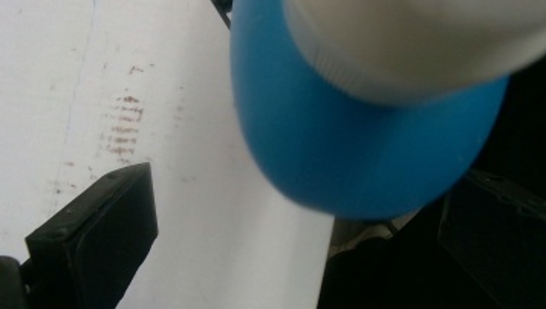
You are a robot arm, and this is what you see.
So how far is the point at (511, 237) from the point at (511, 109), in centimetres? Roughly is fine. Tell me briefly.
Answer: Taking depth into account, the point at (511, 237) and the point at (511, 109) are 39 cm apart.
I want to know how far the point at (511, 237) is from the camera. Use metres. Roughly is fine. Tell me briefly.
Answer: From the lens, the point at (511, 237) is about 0.07 m away.
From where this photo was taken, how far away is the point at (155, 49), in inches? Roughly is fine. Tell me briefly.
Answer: The point at (155, 49) is at a depth of 14 in.
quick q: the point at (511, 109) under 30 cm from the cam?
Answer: No.
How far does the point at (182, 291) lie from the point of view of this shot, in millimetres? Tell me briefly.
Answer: Relative to the camera, the point at (182, 291) sits at a depth of 347 mm.
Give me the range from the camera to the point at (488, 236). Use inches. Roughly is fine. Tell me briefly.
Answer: In camera coordinates, the point at (488, 236) has a depth of 3 in.
